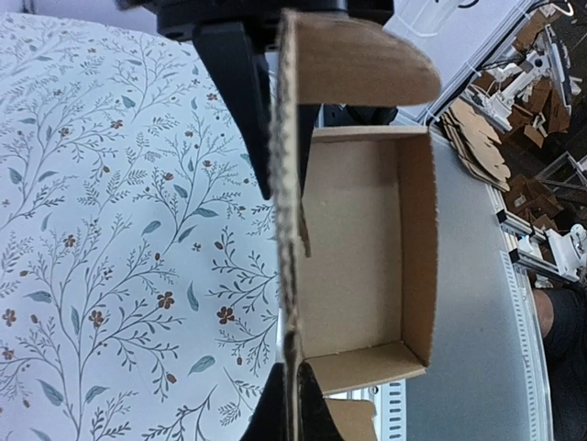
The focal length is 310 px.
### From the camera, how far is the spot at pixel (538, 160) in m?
3.46 meters

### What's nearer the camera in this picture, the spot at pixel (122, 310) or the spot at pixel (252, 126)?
The spot at pixel (252, 126)

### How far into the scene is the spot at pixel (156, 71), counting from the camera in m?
0.45 meters

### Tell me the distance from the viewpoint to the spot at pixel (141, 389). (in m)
0.23 meters

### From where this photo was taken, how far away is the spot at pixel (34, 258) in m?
0.25 meters

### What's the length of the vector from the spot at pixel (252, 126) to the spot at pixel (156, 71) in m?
0.45 meters

